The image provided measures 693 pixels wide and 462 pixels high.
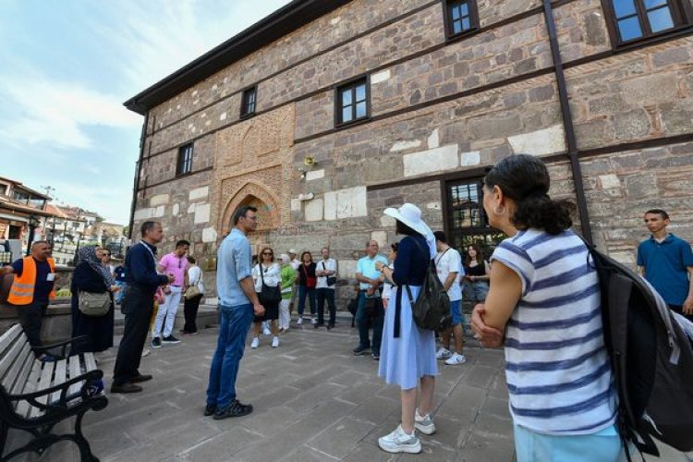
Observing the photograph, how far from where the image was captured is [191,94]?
37.6 ft

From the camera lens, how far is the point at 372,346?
423 centimetres

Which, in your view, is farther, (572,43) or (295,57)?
(295,57)

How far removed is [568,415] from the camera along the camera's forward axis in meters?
0.89

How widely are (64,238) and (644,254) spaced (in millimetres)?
43062

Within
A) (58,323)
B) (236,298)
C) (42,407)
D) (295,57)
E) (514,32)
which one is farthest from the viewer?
(295,57)

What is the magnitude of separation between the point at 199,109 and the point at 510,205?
12.2 m

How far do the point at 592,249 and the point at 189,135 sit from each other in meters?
12.4

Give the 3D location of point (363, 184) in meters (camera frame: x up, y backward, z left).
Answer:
(1.06, -7.04, -0.39)

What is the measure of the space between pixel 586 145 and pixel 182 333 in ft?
26.4

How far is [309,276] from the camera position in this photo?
6.75 metres

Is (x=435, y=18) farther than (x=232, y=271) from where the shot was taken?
Yes

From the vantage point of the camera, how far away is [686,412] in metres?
0.80

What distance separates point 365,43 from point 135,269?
7.17 meters

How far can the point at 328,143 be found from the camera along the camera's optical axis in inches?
305

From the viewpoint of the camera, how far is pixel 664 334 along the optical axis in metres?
0.83

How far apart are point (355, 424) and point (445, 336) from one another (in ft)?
7.97

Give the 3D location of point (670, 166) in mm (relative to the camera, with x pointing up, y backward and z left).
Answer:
(929, -4477, -4687)

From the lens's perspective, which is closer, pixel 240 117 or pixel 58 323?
pixel 58 323

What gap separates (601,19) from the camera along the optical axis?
5.17 m

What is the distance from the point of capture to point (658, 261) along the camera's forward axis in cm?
348

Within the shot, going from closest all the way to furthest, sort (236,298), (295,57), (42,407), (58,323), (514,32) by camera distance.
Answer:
(42,407), (236,298), (58,323), (514,32), (295,57)

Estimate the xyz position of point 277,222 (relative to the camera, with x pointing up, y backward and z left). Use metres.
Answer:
(0.24, -8.34, 1.86)
